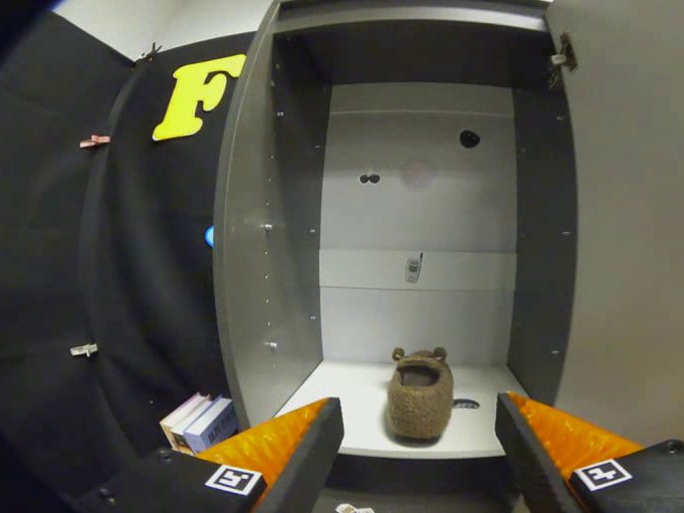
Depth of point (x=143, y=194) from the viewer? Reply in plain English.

Roughly 83.2 centimeters from the viewpoint.

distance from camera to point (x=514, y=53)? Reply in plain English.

Point (x=514, y=53) sits about 32.9 centimeters away.

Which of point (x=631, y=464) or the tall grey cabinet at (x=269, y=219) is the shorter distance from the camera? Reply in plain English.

The closer one is point (x=631, y=464).

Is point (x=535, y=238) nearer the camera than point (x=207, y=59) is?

yes

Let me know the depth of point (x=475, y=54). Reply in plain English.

It's roughly 36.2 centimeters from the lens.

